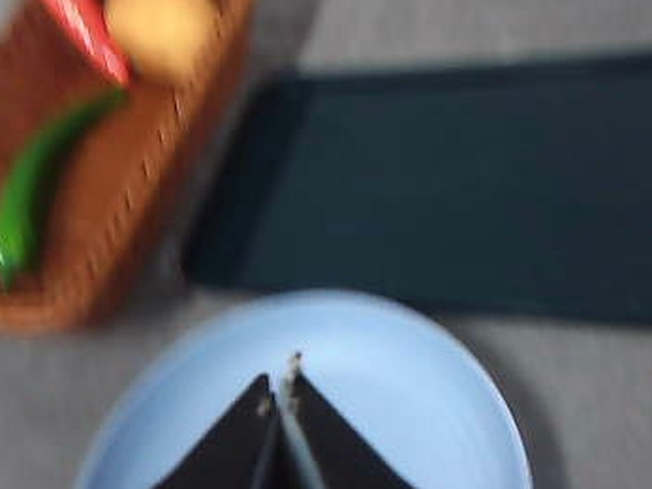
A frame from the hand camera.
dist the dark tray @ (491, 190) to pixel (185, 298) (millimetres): 170
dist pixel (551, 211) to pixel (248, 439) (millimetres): 323
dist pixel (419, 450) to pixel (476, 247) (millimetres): 101
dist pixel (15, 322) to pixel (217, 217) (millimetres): 126
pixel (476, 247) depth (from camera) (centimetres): 41
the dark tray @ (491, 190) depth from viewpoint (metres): 0.42
